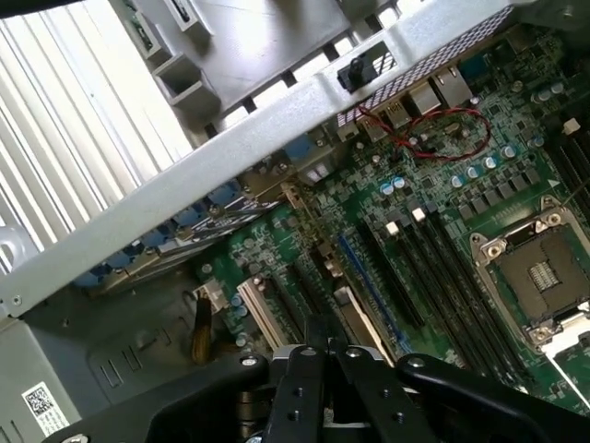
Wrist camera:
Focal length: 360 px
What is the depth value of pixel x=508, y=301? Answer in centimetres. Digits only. 26.3
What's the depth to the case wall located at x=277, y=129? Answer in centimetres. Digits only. 13.0
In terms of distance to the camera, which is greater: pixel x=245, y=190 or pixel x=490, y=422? pixel x=245, y=190
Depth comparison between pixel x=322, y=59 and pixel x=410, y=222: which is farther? pixel x=322, y=59
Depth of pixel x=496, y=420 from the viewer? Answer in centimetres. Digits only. 8.4
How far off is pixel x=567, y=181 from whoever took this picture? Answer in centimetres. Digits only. 25.4
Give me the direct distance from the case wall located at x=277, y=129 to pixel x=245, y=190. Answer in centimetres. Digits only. 5.0
